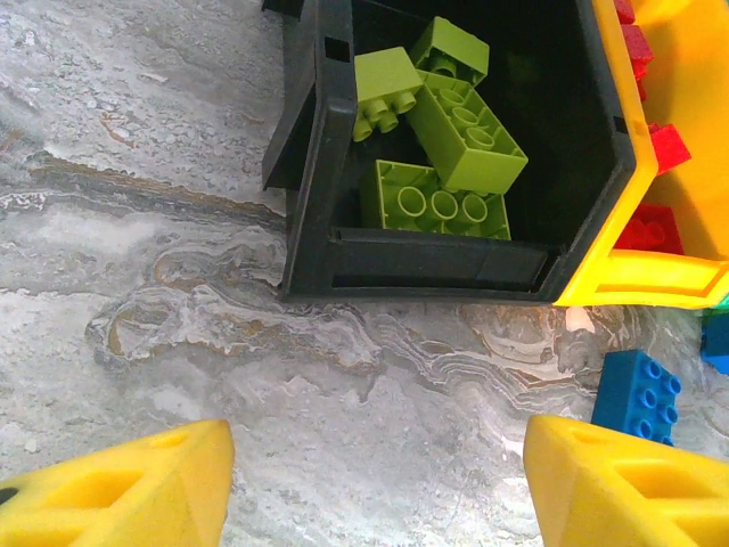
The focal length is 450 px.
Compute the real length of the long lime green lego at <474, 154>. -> 5.7 cm.
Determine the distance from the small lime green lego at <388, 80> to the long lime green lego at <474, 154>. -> 4.7 cm.
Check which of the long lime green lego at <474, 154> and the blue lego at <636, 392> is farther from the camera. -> The blue lego.
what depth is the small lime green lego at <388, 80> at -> 18.1 cm.
